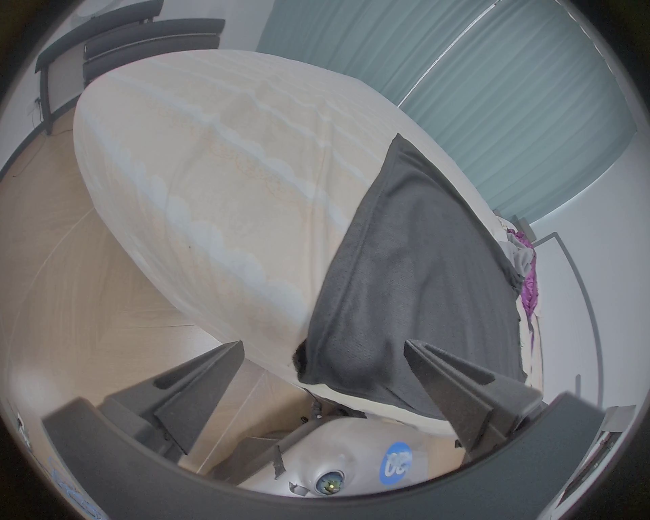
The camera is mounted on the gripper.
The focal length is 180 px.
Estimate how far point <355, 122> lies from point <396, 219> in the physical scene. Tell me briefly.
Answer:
That's roughly 225 mm.
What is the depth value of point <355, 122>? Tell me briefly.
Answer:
Approximately 259 mm.
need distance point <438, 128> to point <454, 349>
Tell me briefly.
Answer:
Around 1736 mm.
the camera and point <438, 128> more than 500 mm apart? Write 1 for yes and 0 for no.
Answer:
1
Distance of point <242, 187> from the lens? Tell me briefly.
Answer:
About 106 mm from the camera.
